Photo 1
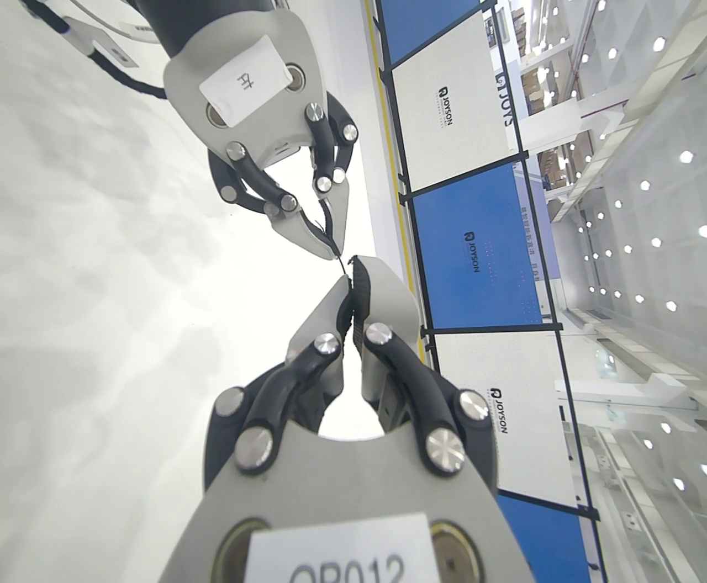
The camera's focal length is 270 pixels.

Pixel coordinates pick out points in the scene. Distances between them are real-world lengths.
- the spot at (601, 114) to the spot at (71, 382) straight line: 691 cm
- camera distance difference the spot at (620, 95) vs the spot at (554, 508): 235 cm
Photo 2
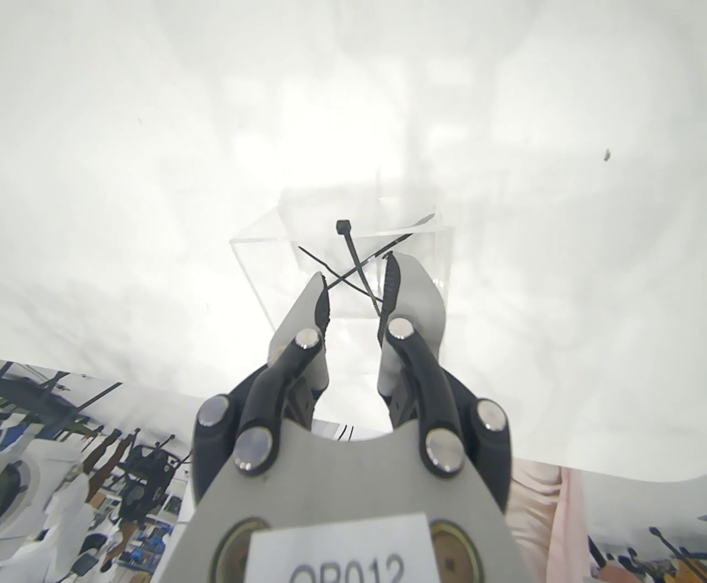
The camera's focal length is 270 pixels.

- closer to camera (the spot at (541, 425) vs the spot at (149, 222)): the spot at (149, 222)
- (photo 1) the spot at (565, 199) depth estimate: 567 cm
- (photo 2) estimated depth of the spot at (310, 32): 9 cm
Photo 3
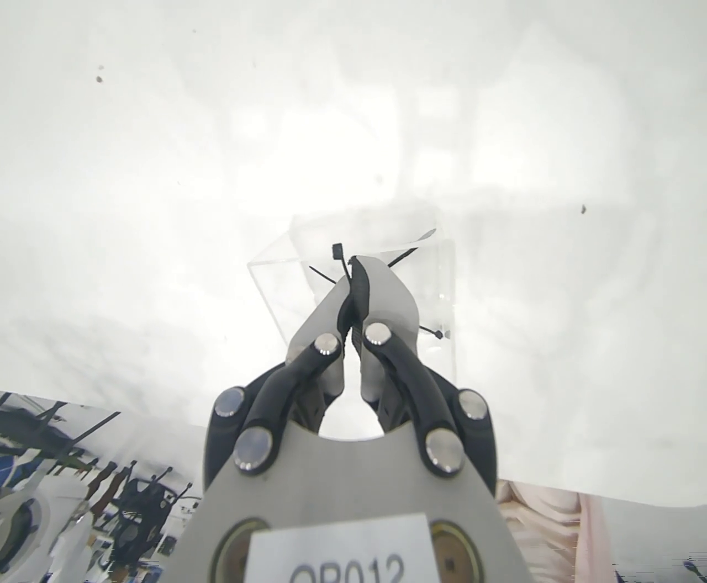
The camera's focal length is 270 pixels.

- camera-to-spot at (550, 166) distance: 11 cm
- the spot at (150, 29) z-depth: 10 cm
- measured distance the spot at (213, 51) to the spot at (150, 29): 3 cm
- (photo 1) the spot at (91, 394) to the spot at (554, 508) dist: 293 cm
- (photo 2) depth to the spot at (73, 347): 31 cm
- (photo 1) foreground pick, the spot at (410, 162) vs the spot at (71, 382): the spot at (71, 382)
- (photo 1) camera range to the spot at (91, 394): 19 cm
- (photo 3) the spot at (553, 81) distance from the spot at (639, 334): 15 cm
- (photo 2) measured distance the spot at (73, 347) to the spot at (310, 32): 45 cm
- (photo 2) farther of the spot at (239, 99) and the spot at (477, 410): the spot at (239, 99)
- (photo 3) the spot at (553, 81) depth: 9 cm
